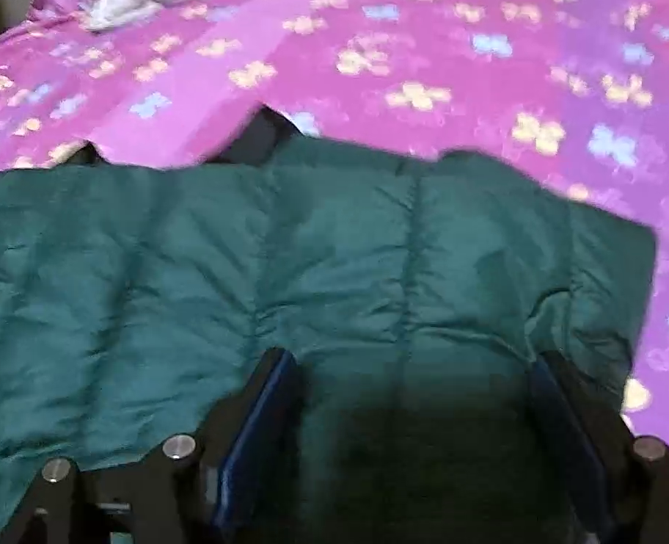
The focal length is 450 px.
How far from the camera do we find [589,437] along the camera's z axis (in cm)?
7.3

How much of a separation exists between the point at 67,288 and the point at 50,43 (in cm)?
66.1

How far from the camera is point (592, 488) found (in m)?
0.066

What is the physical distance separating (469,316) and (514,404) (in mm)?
28

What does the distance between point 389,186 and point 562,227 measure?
0.061m

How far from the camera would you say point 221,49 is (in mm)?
397

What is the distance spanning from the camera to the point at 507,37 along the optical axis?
350mm

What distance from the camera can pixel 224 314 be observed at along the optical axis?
0.467 ft

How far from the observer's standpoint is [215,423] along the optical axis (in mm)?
88

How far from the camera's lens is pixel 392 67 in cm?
33.1

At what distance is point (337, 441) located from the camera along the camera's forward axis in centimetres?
11.1

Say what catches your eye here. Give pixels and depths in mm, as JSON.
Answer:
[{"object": "jacket", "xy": [173, 269], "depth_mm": 150}]

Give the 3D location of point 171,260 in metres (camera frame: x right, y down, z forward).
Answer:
(-0.058, -0.003, 0.151)

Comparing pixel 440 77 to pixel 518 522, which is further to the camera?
pixel 440 77

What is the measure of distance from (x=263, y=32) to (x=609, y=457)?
0.457m

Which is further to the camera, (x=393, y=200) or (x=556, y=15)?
(x=556, y=15)

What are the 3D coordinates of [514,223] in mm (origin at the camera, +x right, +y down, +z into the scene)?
(58, -15, 137)

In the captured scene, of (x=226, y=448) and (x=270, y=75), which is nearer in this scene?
(x=226, y=448)
